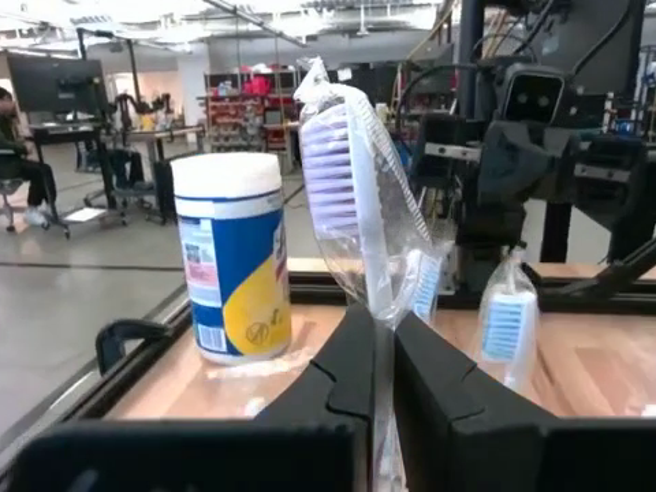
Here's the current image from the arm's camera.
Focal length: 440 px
<question>Note to self: check how much farther the surface at (22, 130) is from the camera than the surface at (447, 375).</question>
<answer>3.64 m</answer>
<question>Which is closer to where the photo was taken from, the surface at (256, 23) or the surface at (32, 64)?</question>
<answer>The surface at (32, 64)</answer>
<question>Next: the surface at (257, 319) or the surface at (17, 40), which is closer to the camera?</question>
<answer>The surface at (257, 319)</answer>
<question>How much distance separates the camera from the surface at (28, 216)?</question>
<answer>4.03 m</answer>
<question>Please determine how far apart the surface at (257, 319) and the surface at (22, 130) are.</question>
<answer>4.21 m</answer>
